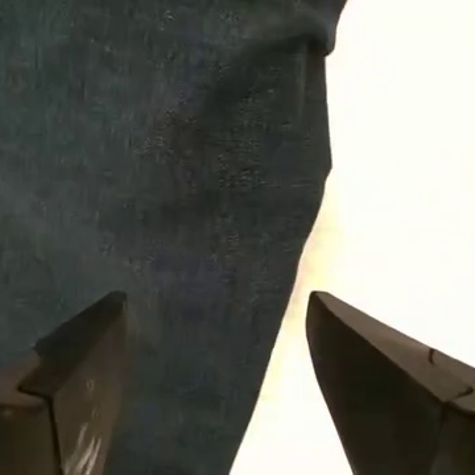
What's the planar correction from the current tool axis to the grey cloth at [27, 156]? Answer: 0.065 metres to the left and 0.029 metres up
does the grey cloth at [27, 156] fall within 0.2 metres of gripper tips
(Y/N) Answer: Y
